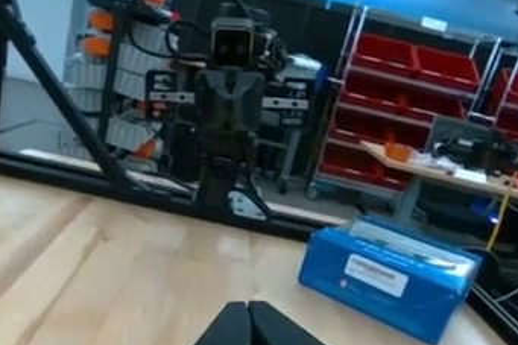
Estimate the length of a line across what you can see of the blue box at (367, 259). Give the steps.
True size ~ 16.5 cm
Edges: (313, 235), (461, 303)
Size in the image = sqrt((461 - 313)**2 + (303 - 235)**2) = 163 px
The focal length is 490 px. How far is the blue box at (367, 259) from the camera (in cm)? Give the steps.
Depth = focal length * true size / size in the image = 490 * 16.5 / 163 = 49.6 cm
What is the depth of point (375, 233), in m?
0.62
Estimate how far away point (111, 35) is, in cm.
239.2
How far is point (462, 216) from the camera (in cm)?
285.8
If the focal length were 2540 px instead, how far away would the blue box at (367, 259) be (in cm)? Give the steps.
Depth = focal length * true size / size in the image = 2540 * 16.5 / 163 = 257.1 cm
